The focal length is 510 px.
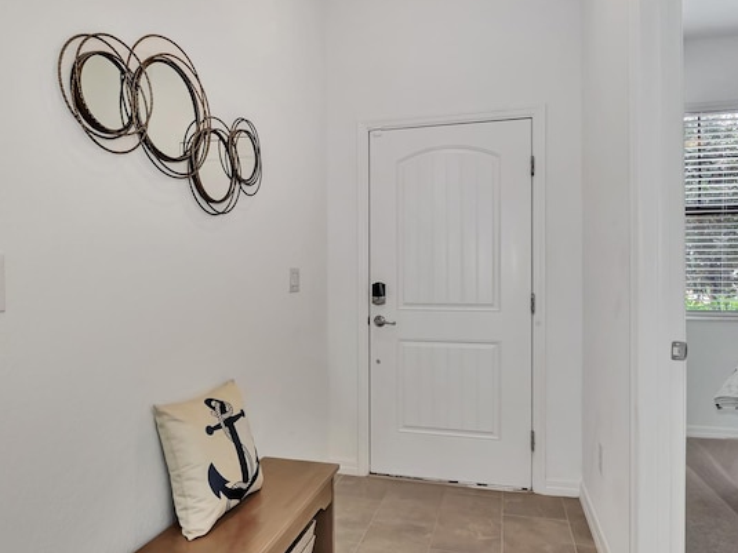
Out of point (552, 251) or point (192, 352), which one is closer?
point (192, 352)

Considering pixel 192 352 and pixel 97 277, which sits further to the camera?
pixel 192 352

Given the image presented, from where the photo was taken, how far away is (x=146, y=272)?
4.90 feet

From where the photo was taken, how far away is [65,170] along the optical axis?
122 centimetres

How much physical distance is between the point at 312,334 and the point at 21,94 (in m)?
1.87

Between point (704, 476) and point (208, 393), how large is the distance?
2839mm

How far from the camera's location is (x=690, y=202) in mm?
3648

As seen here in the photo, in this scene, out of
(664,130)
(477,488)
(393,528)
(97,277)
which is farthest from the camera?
(477,488)

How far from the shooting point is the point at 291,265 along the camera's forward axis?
98.8 inches

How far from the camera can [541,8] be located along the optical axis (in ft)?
8.92

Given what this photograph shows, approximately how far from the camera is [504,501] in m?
2.63

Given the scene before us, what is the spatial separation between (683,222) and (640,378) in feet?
1.67

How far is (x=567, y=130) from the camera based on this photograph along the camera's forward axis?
269 centimetres

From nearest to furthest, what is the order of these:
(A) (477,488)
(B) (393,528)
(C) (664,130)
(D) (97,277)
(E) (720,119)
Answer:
1. (D) (97,277)
2. (C) (664,130)
3. (B) (393,528)
4. (A) (477,488)
5. (E) (720,119)

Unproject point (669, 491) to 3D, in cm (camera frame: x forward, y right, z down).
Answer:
(160, 94, 67)

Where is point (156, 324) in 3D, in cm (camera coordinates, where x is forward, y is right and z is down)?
(153, -64, 14)

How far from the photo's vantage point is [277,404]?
7.72ft

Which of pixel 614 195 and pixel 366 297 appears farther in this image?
pixel 366 297

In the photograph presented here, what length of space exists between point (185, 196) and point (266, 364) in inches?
34.2

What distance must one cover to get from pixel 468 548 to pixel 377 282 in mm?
1425

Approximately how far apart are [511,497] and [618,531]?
862 millimetres

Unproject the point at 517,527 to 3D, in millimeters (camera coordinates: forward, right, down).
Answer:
(2359, 686, 1156)

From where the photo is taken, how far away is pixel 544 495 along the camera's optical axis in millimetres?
2690
